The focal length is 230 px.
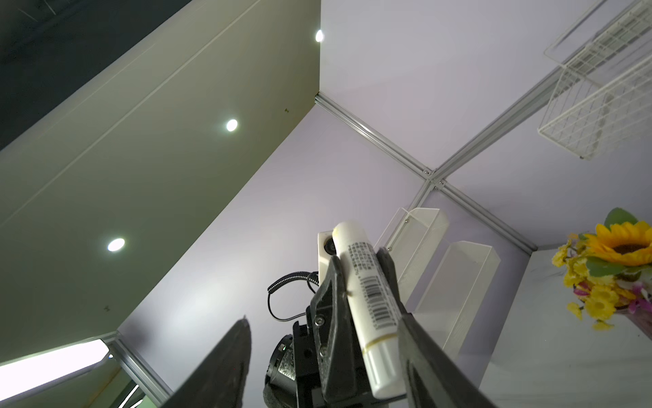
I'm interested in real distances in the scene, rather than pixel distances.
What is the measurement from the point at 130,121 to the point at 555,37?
2.070m

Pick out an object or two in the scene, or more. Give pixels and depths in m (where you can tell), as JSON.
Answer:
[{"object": "stick", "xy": [367, 300], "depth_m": 0.118}, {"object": "sunflower bouquet", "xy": [620, 248]}, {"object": "wire basket", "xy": [600, 106]}]

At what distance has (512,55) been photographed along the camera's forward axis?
0.443 metres

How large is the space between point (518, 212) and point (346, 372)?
87.1cm

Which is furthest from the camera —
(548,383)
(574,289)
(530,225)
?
(530,225)

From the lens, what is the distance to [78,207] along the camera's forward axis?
158.4 cm

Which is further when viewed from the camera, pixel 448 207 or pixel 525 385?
pixel 448 207

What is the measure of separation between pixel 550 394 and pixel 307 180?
2.639 feet

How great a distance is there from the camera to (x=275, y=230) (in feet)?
2.644

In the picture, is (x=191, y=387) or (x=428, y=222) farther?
(x=428, y=222)

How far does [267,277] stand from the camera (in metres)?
0.763

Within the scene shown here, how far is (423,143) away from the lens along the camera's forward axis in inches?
30.70

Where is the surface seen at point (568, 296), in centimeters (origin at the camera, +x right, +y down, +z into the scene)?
(63.0, 23.2, 58.4)

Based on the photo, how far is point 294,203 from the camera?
835 millimetres

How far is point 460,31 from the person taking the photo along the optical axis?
468mm

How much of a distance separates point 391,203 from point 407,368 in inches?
31.28

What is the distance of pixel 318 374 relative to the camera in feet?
0.534

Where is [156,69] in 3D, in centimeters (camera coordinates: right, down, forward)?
(-109.8, -79.6, 151.2)
